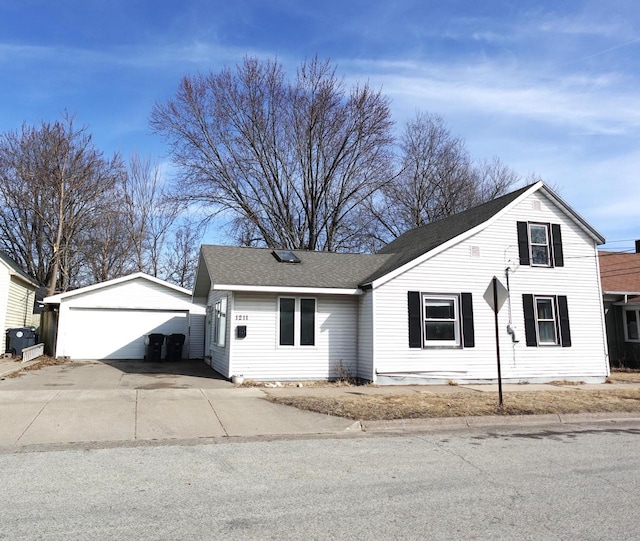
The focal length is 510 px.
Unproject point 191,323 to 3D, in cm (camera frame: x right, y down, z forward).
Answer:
(-558, 230, 2202)

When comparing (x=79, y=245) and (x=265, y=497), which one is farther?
(x=79, y=245)

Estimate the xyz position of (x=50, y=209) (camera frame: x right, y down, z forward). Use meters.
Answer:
(-15.70, -3.55, 29.53)

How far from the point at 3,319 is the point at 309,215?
52.9 ft

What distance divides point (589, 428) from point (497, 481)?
4.52 m

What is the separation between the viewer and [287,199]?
97.0 ft

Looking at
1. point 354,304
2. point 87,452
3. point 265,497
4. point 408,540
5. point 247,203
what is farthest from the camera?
point 247,203

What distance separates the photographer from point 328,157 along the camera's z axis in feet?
95.6

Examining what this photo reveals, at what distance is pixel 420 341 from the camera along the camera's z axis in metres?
14.6

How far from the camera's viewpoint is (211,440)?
776 cm

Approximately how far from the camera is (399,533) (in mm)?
4168

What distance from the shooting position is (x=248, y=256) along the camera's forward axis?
1691 centimetres

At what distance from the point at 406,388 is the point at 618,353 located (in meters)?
12.9

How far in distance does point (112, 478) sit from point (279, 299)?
9235mm

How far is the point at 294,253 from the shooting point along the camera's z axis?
59.2ft

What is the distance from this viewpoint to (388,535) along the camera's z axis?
413cm

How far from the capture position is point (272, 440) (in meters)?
7.89

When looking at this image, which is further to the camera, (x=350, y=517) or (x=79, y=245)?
(x=79, y=245)

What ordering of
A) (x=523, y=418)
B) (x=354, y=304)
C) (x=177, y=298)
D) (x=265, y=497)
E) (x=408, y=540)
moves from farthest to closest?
(x=177, y=298)
(x=354, y=304)
(x=523, y=418)
(x=265, y=497)
(x=408, y=540)

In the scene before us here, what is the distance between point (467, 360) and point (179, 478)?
1098cm

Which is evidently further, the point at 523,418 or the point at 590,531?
the point at 523,418

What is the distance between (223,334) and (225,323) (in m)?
0.45

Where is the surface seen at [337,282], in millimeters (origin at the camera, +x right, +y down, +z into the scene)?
(527, 361, 15266)
